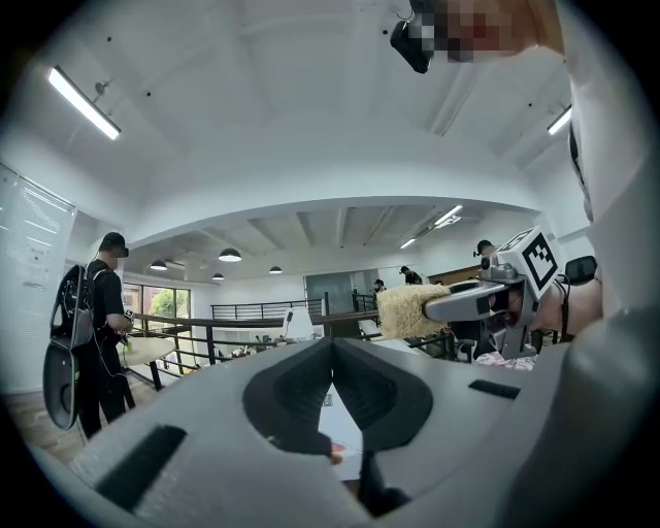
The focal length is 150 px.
Q1. Which one's further back, the point at <370, 251> or the point at <208, 221>?
A1. The point at <370, 251>.

Q2. For this image, is the camera closer to the point at <415, 157> or not, when compared with the point at <382, 308>? Yes or no?
A2. No.

Q3. what is distance of the point at <186, 252> to the camera
[m]
A3. 4.83 metres.

Q4. how far apart the point at <382, 308> and the point at <186, 252>
[m]
A4. 7.36 metres.

Q5. Using depth, how far is the point at <208, 221> from the point at <415, 157> (m)?
A5. 2.81 metres.

Q6. What distance separates the point at <263, 123> from the camera (m)?
A6. 1.82 metres.

Q7. If you stretched a string from the point at <437, 167> straight to the point at <370, 251>, how long would it be (m)?
A7. 5.26 metres.

Q8. Quick sanity check: the point at <437, 167> more than 0.7 metres out from the camera? Yes or no?
A8. Yes.

